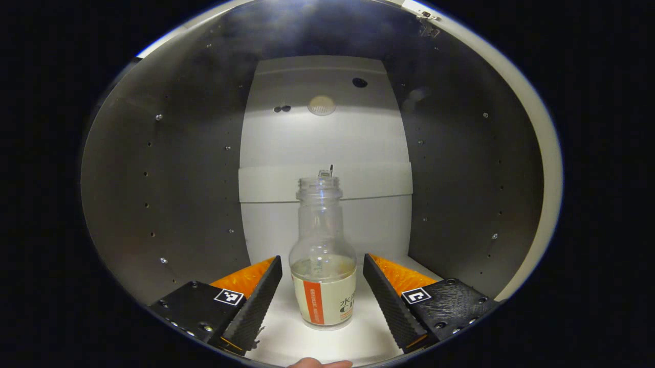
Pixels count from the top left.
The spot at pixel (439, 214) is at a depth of 20.4 centimeters.
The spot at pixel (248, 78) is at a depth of 25.1 centimeters.
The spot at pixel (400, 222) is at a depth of 27.2 centimeters.
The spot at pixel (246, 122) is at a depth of 27.3 centimeters.
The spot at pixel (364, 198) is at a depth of 27.3 centimeters.
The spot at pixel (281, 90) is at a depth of 28.0 centimeters.
